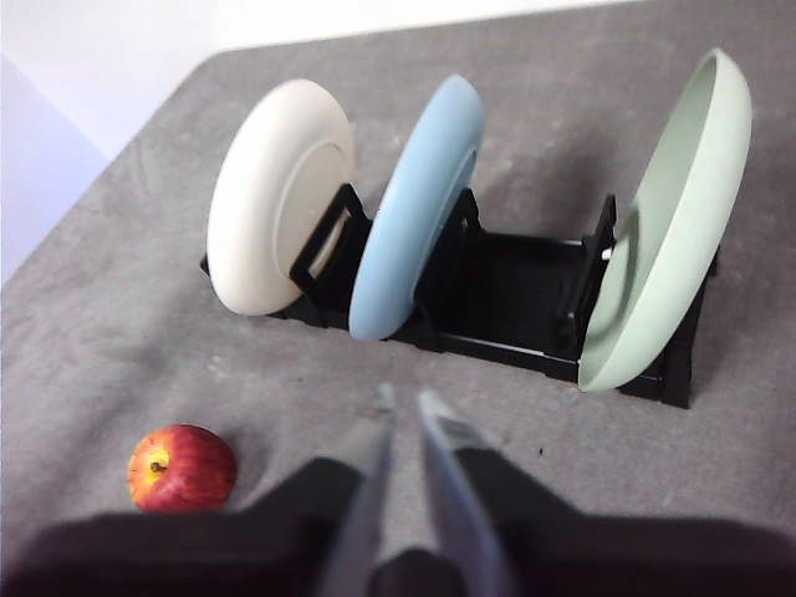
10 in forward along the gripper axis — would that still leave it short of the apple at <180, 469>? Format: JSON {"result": false}
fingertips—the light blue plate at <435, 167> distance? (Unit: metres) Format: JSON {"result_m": 0.210}
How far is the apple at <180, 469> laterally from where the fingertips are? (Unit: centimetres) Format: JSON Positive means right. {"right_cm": -16.1}
